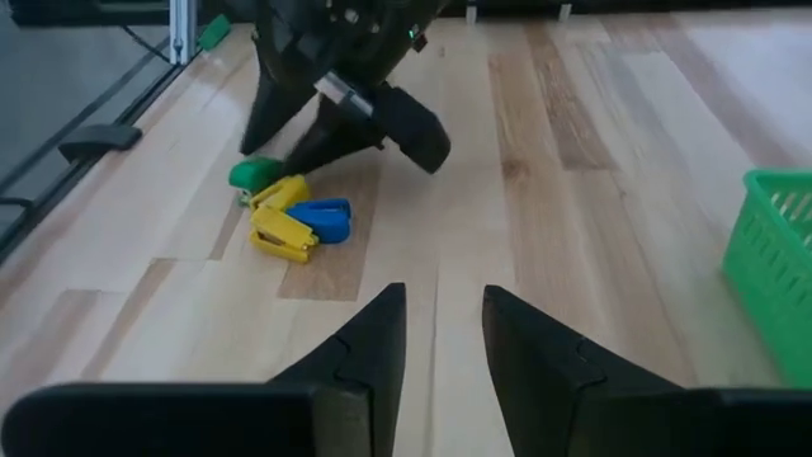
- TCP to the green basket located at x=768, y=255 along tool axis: 8 cm
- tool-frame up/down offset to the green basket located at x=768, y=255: down 2 cm
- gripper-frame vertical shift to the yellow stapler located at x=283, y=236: down 3 cm
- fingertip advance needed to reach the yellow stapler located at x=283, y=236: 13 cm
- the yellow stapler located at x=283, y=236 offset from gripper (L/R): left 8 cm
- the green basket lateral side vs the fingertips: right
